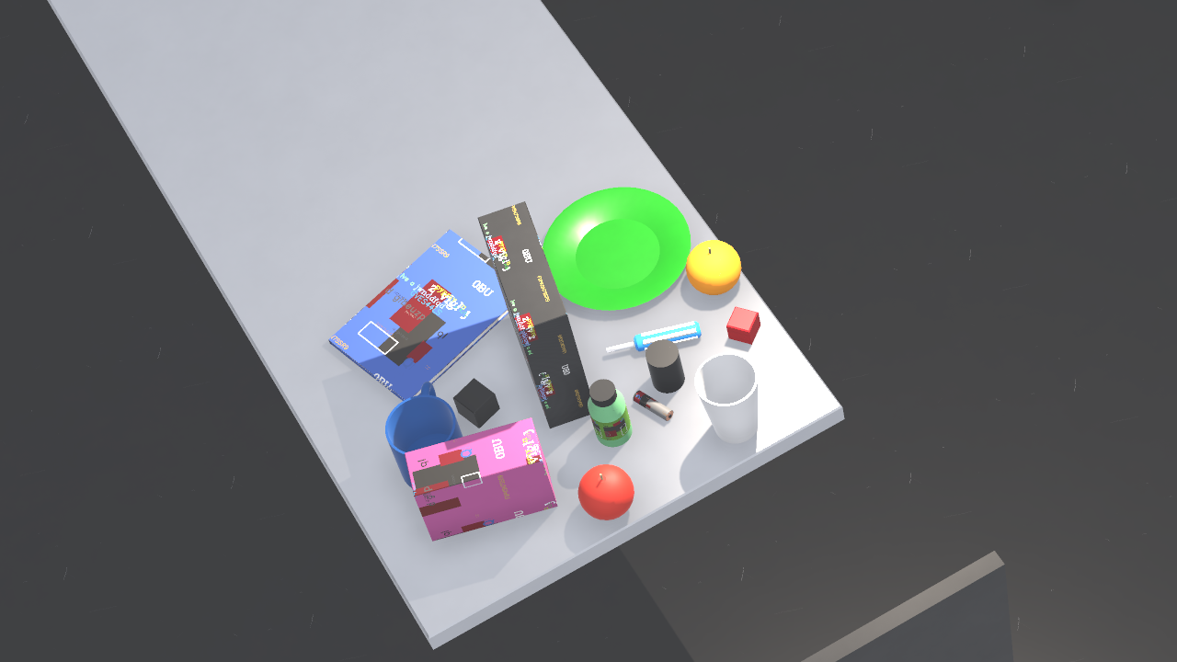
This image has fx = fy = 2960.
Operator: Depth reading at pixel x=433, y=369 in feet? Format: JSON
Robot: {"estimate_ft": 11.6}
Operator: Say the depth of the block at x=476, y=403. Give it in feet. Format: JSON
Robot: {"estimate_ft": 11.3}
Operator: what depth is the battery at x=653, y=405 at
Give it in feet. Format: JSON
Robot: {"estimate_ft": 11.3}
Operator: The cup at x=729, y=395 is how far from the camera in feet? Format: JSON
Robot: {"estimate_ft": 11.2}
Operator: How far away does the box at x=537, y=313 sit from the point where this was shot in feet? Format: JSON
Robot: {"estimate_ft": 10.8}
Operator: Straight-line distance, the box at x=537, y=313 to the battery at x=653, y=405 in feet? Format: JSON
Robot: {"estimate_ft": 0.7}
